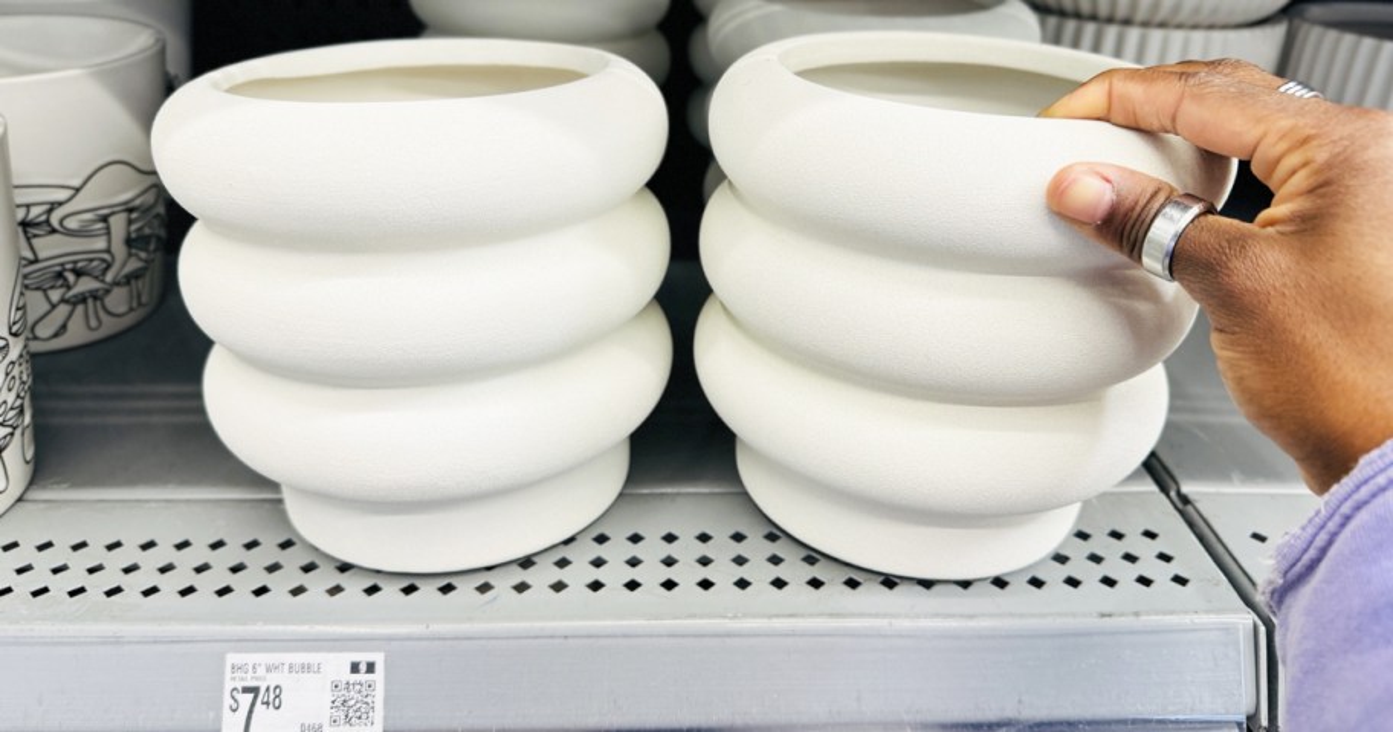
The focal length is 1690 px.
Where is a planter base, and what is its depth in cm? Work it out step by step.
Pixel: (460, 520)
Edges: (310, 541), (616, 495)
Span in the image = √((616 − 310)² + (541 − 495)²) = 309 px
Physical span ≈ 10.0 cm
Depth = focal length × physical span / span in the image = 1690 × 10.0 / 309 = 54.7 cm
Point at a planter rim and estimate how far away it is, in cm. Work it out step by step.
Pixel: (414, 61)
Edges: (185, 84), (630, 61)
Span in the image = √((630 − 185)² + (84 − 61)²) = 446 px
Physical span ≈ 15.2 cm
Depth = focal length × physical span / span in the image = 1690 × 15.2 / 446 = 57.6 cm
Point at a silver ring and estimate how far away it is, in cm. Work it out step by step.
Pixel: (1170, 233)
Edges: (1147, 271), (1192, 196)
Span in the image = √((1192 − 1147)² + (271 − 196)²) = 87 px
Physical span ≈ 2.4 cm
Depth = focal length × physical span / span in the image = 1690 × 2.4 / 87 = 46.6 cm
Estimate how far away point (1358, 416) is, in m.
0.444
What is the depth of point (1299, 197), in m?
0.453
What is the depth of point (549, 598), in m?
0.534
